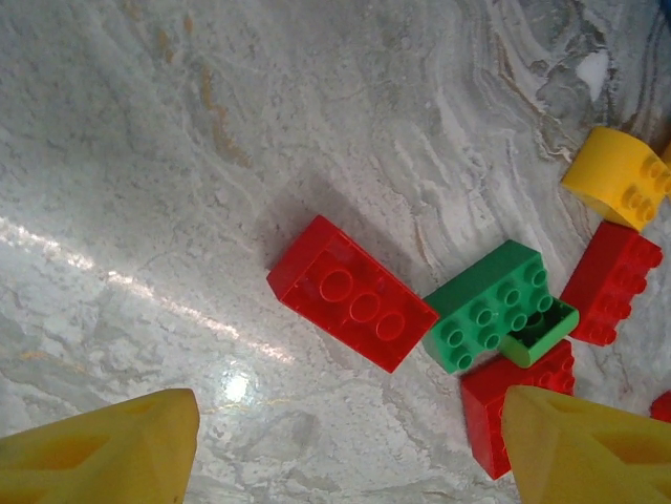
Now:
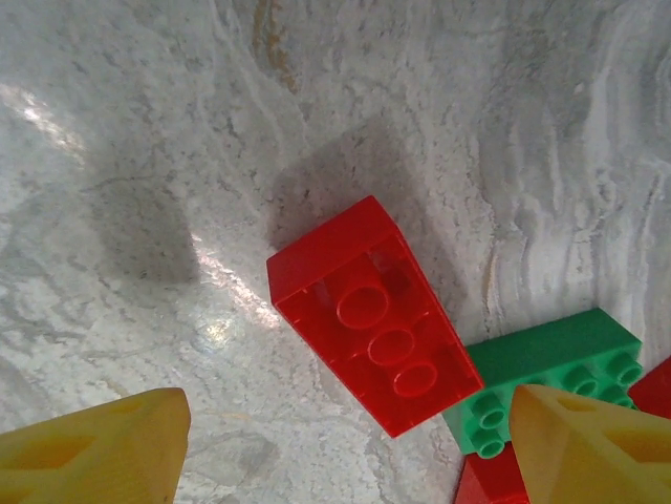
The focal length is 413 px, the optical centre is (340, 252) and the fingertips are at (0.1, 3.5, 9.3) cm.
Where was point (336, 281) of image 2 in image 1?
[313, 274]
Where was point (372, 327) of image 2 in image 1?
[347, 297]
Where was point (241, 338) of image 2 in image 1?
[265, 340]
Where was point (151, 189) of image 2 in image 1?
[179, 256]
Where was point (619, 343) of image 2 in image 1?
[526, 258]
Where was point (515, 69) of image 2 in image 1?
[382, 108]
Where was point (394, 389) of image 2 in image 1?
[378, 336]
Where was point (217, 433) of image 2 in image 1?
[269, 418]
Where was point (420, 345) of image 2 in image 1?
[385, 301]
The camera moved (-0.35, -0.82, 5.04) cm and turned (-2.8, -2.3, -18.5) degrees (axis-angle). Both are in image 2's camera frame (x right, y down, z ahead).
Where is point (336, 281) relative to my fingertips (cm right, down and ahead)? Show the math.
Same point in image 1: (313, 274)
Lens distortion: small
Corrected for the turn = (313, 274) rotated by (2.8, 2.3, 18.5) degrees = (327, 247)
Parallax in y = 247 − 281 = -34 px
Pixels from centre = 247 − 252 = -5 px
Depth = (focal length × move down − pixels from centre × move ahead) / parallax = (413 × (-0.82) − (-5) × 5.04) / (-34) = (-338.66 − (-25.2)) / (-34) = -313.46 / (-34) = 9.2 cm
Right of the camera = (x − centre x) × depth / focal length = (336 − 340) × 9.2 / 413 = -0.1 cm
Down from the camera = (y − centre y) × depth / focal length = (281 − 252) × 9.2 / 413 = 0.6 cm
Offset = (right, down, depth) − fingertips = (-0.1, 0.6, 9.2) − (0.1, 3.5, 9.3) = (-0.2, -2.9, -0.1) cm
Between the fingers? no
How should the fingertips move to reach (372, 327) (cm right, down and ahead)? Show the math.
Same point in image 1: (347, 297)
Lens distortion: small
Corrected for the turn = (347, 297) rotated by (2.8, 2.3, 18.5) degrees = (352, 280)
Parallax in y = 280 − 327 = -47 px
Pixels from centre = 280 − 252 = 28 px
Depth = (focal length × move down − pixels from centre × move ahead) / parallax = (413 × (-0.82) − 28 × 5.04) / (-47) = (-338.66 − 141.12) / (-47) = -479.78 / (-47) = 10.2 cm
Right of the camera = (x − centre x) × depth / focal length = (372 − 340) × 10.2 / 413 = 0.8 cm
Down from the camera = (y − centre y) × depth / focal length = (327 − 252) × 10.2 / 413 = 1.9 cm
Offset = (right, down, depth) − fingertips = (0.8, 1.9, 10.2) − (0.1, 3.5, 9.3) = (0.7, -1.6, 0.9) cm
Between the fingers? no
